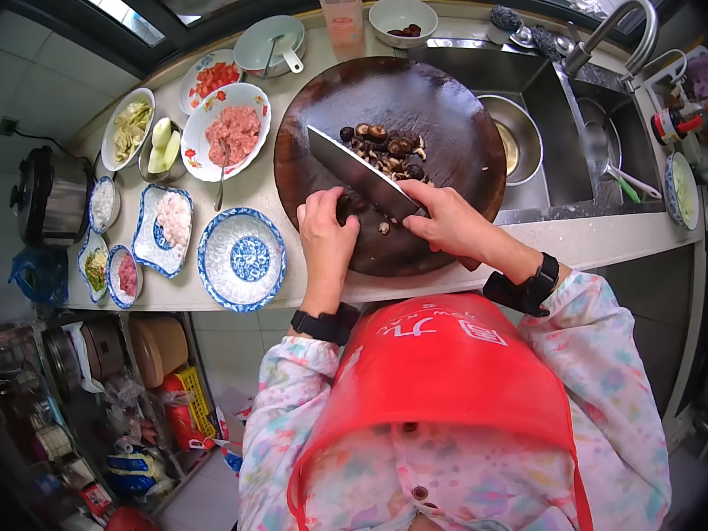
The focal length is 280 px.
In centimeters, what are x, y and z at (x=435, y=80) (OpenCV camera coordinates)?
(14.9, -32.8, 40.0)

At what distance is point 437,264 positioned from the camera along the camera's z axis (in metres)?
0.43

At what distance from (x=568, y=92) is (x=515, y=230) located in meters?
0.41

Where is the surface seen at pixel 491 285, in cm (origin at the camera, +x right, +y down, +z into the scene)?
(17.4, 2.6, 31.9)

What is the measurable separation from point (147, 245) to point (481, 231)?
2.121 feet

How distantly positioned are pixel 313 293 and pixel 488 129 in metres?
0.39

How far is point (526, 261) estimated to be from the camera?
24.8 cm

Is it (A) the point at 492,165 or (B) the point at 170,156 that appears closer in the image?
(A) the point at 492,165

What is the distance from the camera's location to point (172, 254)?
0.50 metres

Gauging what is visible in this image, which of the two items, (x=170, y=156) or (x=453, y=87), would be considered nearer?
(x=453, y=87)

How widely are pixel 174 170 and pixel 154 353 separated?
1042 mm

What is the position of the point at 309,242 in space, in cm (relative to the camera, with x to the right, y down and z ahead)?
(-5.7, -3.0, 34.9)

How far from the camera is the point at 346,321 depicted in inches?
14.39

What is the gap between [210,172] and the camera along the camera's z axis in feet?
1.44

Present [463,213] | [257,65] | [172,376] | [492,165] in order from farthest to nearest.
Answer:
[172,376] > [257,65] > [492,165] > [463,213]

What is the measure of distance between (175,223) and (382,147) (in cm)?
41.9

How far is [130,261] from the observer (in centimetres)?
50.0

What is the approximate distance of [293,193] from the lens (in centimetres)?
42.9

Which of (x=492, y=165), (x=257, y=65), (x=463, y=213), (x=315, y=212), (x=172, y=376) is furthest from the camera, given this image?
(x=172, y=376)

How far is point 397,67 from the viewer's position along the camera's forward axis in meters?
0.40

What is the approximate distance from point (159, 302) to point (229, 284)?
0.24 m

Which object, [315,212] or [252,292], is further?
[252,292]

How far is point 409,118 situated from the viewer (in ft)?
1.33
